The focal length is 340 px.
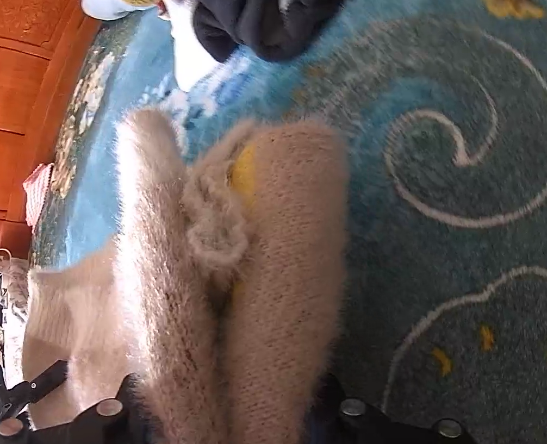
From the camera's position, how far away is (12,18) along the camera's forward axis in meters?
0.65

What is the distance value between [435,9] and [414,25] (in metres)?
0.02

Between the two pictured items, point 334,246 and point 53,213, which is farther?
point 53,213

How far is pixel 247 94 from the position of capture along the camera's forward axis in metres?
0.22

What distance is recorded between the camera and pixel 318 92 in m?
0.17

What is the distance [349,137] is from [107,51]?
2.458 feet

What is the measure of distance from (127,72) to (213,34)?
12.86 inches

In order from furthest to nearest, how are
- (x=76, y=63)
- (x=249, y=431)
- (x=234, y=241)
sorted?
(x=76, y=63) > (x=234, y=241) > (x=249, y=431)

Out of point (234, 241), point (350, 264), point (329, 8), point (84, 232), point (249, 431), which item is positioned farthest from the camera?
point (84, 232)

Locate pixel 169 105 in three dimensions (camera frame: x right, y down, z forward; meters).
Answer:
(-0.102, -0.121, 0.314)

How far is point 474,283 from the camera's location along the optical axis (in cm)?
10.0

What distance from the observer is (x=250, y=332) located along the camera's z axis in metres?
0.09

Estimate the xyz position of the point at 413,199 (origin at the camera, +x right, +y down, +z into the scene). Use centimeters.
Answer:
(5.5, -1.0, 12.3)

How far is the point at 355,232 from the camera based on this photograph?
0.14 m

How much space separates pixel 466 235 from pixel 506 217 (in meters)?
0.02

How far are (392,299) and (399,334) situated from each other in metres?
0.01

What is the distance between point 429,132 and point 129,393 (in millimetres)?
142

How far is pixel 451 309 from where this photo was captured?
0.10 meters

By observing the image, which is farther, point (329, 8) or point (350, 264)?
point (329, 8)

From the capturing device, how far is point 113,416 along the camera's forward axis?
0.220 feet

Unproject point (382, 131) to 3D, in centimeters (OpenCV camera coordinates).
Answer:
(4.9, -4.1, 13.9)

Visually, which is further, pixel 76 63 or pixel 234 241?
pixel 76 63

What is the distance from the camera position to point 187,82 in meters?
0.28
